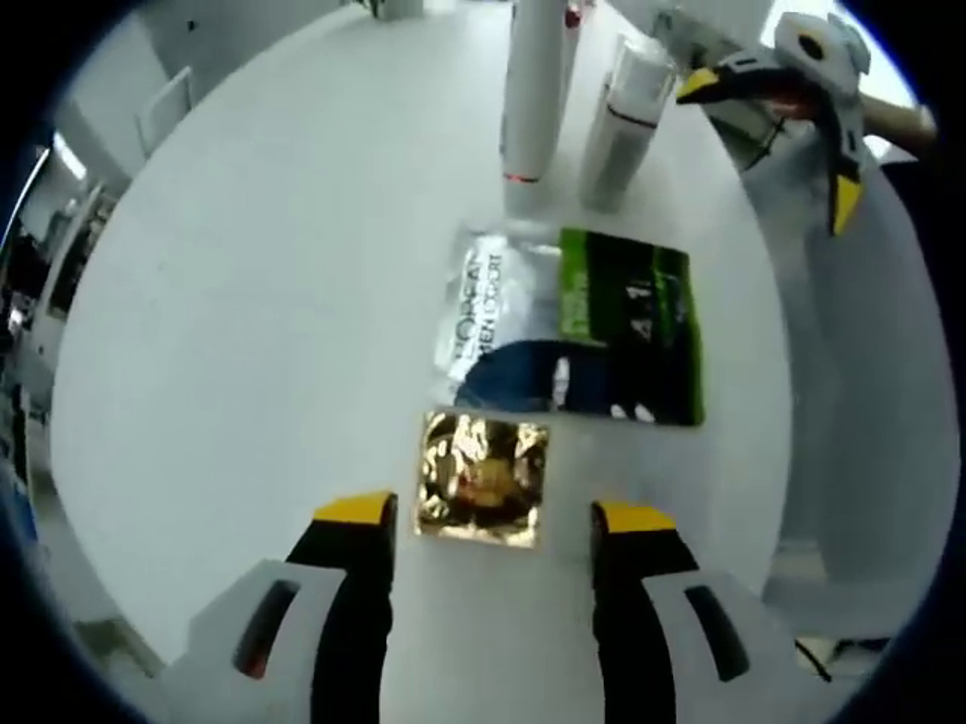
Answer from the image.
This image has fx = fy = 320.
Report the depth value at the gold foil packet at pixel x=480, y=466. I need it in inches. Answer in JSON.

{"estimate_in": 6.1}

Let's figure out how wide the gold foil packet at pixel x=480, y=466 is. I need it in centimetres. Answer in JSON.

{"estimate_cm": 6.2}

